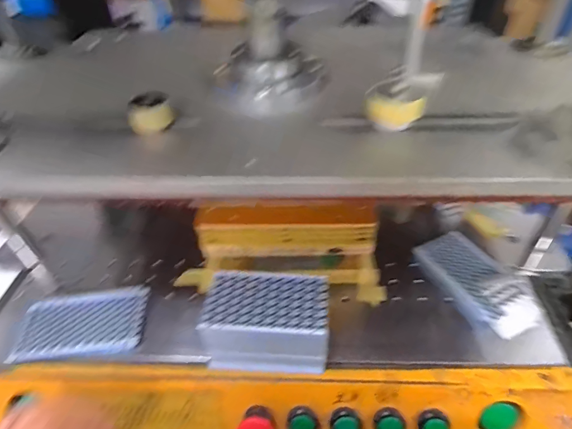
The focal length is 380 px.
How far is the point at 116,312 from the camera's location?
17.11 inches

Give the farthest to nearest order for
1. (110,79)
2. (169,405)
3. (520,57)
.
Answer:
1. (110,79)
2. (520,57)
3. (169,405)

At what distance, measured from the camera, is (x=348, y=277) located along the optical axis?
467 mm

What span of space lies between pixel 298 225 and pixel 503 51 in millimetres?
367

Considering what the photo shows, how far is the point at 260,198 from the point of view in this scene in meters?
0.345

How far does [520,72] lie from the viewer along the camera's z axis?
459mm

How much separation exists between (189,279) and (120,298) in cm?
7.9

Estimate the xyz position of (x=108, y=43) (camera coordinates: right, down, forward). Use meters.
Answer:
(-0.261, -0.252, 0.572)

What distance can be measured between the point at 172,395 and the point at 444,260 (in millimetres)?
342

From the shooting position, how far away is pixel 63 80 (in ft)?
1.724

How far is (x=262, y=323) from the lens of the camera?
34.6 cm

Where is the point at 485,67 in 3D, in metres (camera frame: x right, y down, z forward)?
(0.261, -0.192, 0.481)

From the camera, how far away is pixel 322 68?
428 mm

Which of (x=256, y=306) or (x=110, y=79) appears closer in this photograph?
(x=256, y=306)

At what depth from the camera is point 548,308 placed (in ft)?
1.364

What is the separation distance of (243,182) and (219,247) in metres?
0.143

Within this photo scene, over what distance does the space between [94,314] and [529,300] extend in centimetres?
48.7

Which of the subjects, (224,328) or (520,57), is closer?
(224,328)

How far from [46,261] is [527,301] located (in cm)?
61.3

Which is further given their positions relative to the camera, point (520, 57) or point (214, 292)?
point (520, 57)

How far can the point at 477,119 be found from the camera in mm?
370

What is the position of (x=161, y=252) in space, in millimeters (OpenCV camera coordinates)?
(-253, 78, 785)

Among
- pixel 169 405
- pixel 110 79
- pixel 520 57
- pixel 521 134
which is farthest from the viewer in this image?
pixel 110 79
